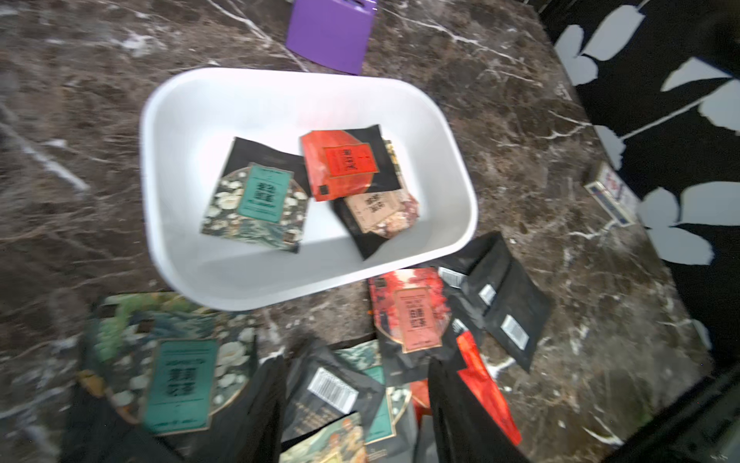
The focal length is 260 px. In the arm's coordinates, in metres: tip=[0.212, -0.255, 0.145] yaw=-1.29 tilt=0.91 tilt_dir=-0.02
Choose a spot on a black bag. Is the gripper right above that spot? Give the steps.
Black bag: at (332, 386)
Where the gripper would land: (308, 354)
Offset right in the image ≈ 0.020 m
Offset up in the image ≈ -0.021 m
Image right, in the arm's axes = (cos(yaw), sin(yaw)) = (cos(-1.29), sin(-1.29)) = (0.277, -0.961)
Image up, in the arm's axes = (-sin(yaw), cos(yaw)) = (0.961, 0.277)
Move = offset right × image right + offset up × image up = 0.020 × (0.277, -0.961) + (-0.021) × (0.961, 0.277) = (-0.015, -0.025) m
Target = tip + move = (0.212, -0.255) + (-0.015, -0.025) = (0.197, -0.280) m
Distance to move = √((-0.015)² + (-0.025)²) = 0.029 m
Lined up (within 0.02 m)? 0.029 ≥ 0.02, so no
